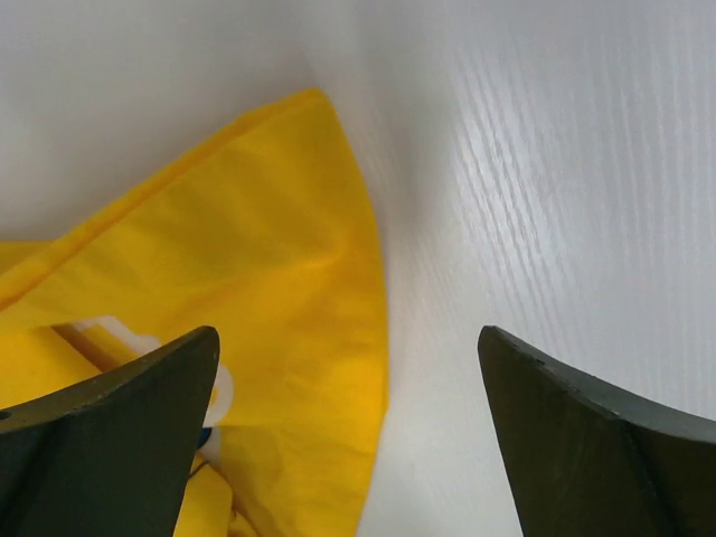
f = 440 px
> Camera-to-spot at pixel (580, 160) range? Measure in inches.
Approximately 6.8 inches.
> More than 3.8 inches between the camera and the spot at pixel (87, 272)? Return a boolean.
True
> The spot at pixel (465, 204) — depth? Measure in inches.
Approximately 7.1 inches.
